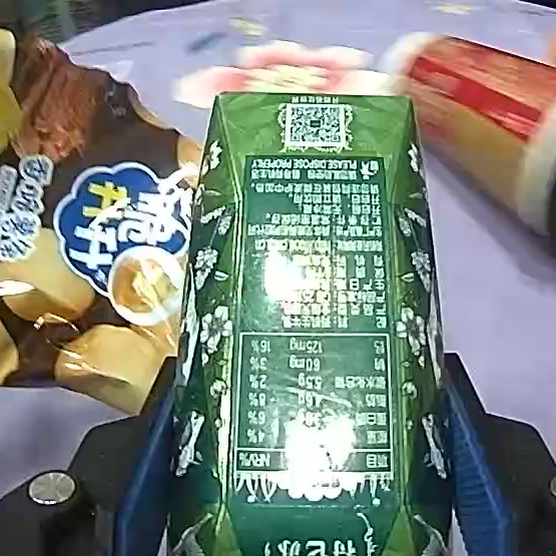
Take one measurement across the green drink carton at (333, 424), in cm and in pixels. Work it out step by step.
Actual size ≈ 4.3 cm
Endpoints: (174, 432), (443, 420)
Size in pixels = √((443 - 174)² + (432 - 420)²) = 269 px
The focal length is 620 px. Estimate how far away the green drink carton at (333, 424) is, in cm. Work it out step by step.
Distance from the camera = focal length · actual size / size in pixels = 620 · 4.3 / 269 = 9.9 cm
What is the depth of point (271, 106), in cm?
12.1
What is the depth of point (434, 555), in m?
0.083
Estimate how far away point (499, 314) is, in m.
0.265
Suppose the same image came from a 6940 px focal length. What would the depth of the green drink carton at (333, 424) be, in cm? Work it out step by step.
Distance from the camera = focal length · actual size / size in pixels = 6940 · 4.3 / 269 = 110.9 cm
